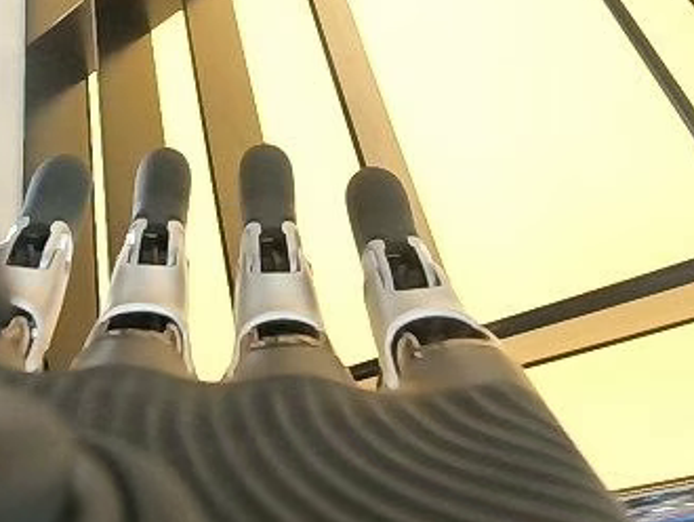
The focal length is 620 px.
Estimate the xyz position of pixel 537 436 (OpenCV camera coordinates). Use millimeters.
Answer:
(18, 17, 72)

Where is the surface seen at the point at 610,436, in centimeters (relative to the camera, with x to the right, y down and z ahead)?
(16.3, 10.9, 47.6)

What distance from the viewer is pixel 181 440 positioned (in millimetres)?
62

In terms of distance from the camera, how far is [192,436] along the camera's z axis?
0.06 metres

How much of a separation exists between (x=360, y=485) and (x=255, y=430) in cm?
1.1

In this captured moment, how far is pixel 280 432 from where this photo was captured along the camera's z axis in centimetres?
6.5

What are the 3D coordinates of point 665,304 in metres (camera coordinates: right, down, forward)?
(0.198, 0.023, 0.470)

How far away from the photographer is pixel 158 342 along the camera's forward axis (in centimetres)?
8.9

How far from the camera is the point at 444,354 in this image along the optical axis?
0.301 feet

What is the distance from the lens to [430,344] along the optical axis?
9.4 cm

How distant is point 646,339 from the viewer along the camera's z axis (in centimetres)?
47.6

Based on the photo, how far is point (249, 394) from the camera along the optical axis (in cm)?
6.9

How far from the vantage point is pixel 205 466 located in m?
0.06
